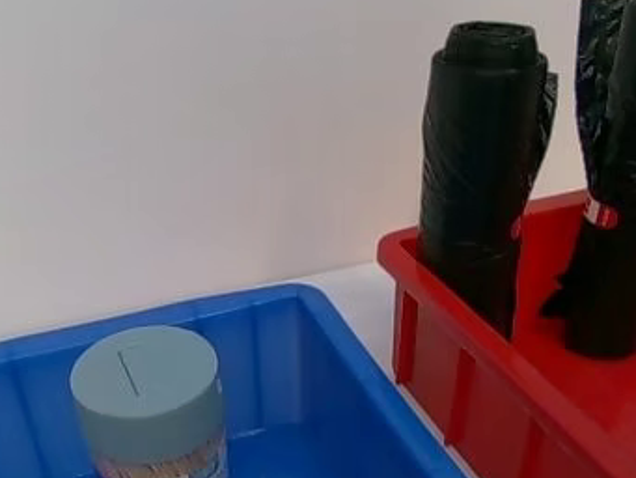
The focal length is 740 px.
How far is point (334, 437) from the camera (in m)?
0.292
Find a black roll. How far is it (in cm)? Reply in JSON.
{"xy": [491, 86], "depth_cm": 25.5}
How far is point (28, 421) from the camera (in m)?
0.288
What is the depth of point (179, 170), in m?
0.383
